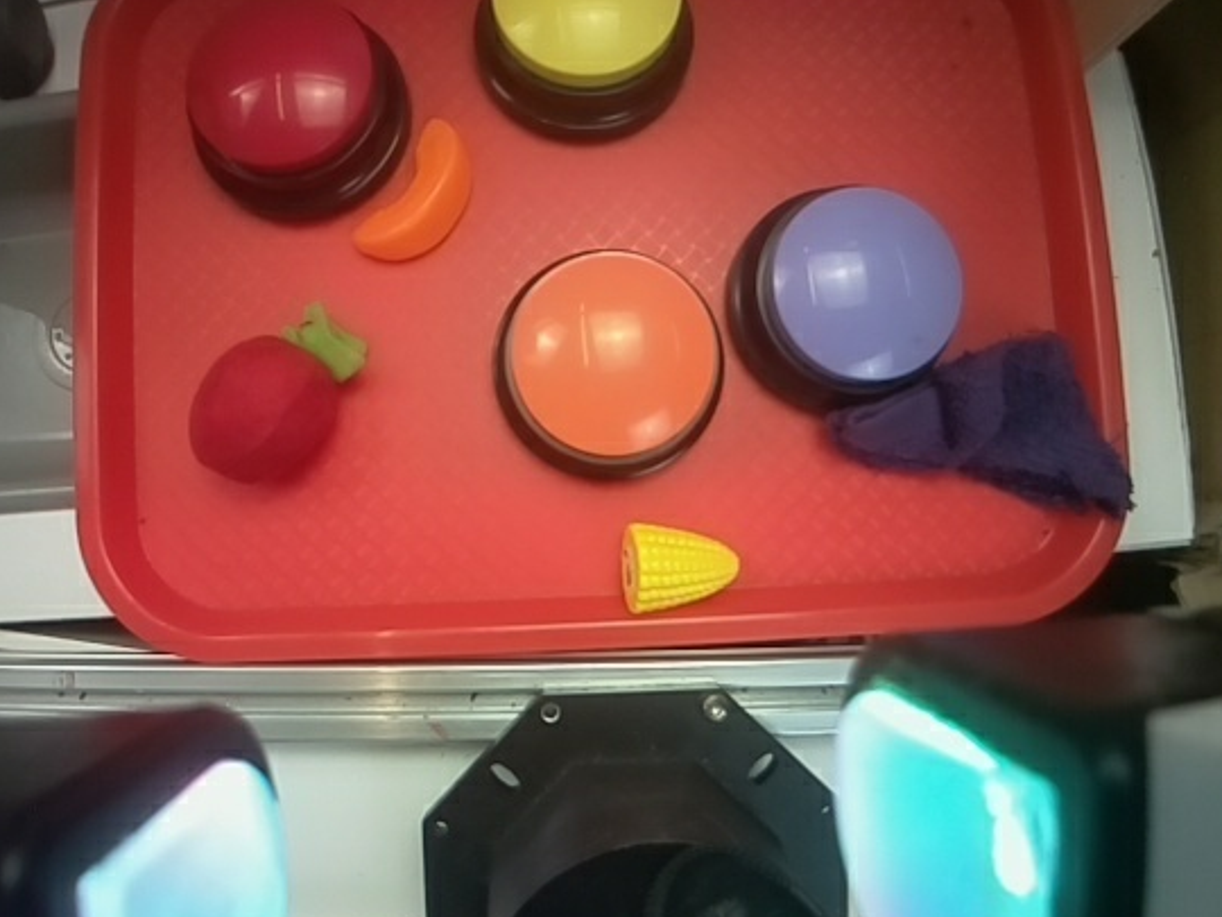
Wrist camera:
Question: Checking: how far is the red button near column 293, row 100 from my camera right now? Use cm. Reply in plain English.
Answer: From where the picture was taken, the red button near column 293, row 100 is about 26.0 cm away.

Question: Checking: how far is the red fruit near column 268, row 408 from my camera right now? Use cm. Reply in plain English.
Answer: From where the picture was taken, the red fruit near column 268, row 408 is about 25.3 cm away.

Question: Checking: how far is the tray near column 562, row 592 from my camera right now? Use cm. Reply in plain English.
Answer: From where the picture was taken, the tray near column 562, row 592 is about 29.0 cm away.

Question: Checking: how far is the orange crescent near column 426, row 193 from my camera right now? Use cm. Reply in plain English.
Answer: From where the picture was taken, the orange crescent near column 426, row 193 is about 28.0 cm away.

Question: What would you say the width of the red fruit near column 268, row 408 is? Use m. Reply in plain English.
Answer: The true width of the red fruit near column 268, row 408 is 0.045 m.

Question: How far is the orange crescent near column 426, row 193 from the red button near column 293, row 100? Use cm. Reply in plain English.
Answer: Between the orange crescent near column 426, row 193 and the red button near column 293, row 100, the distance is 5.6 cm.

